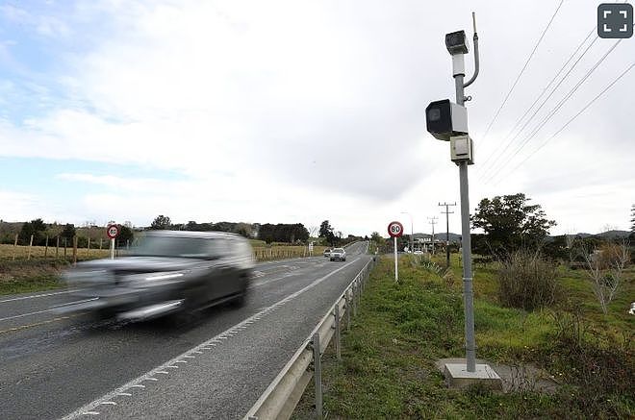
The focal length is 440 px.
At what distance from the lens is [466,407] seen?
16.1 feet

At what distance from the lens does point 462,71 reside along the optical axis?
6.04m

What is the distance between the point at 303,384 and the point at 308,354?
385mm

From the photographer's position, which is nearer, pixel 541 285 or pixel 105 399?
pixel 105 399

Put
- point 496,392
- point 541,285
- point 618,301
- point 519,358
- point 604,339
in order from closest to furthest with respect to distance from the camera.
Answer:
1. point 496,392
2. point 519,358
3. point 604,339
4. point 541,285
5. point 618,301

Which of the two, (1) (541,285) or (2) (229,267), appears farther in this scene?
(1) (541,285)

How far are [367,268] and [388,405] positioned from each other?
17.1m

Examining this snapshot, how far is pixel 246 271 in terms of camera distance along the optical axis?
12164mm

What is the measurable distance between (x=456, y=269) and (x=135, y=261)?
39.4 meters

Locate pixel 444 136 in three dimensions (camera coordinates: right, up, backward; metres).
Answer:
(1.71, 0.98, -5.93)

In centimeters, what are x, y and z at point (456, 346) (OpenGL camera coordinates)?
(247, -243, -785)

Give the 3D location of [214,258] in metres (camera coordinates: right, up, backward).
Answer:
(-2.37, -1.10, -10.12)

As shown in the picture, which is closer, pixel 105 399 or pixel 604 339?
pixel 105 399

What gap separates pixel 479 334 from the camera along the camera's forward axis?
29.1 feet

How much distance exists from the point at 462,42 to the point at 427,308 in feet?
25.3

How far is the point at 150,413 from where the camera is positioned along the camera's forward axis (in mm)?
4484

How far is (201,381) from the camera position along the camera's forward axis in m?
5.57

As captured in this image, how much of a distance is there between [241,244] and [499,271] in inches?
430

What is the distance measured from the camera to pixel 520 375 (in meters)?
6.19

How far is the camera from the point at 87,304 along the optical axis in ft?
26.4

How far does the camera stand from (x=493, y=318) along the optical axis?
1088 cm

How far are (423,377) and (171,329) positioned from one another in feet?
16.3

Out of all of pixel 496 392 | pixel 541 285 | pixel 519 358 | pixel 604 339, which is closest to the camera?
pixel 496 392
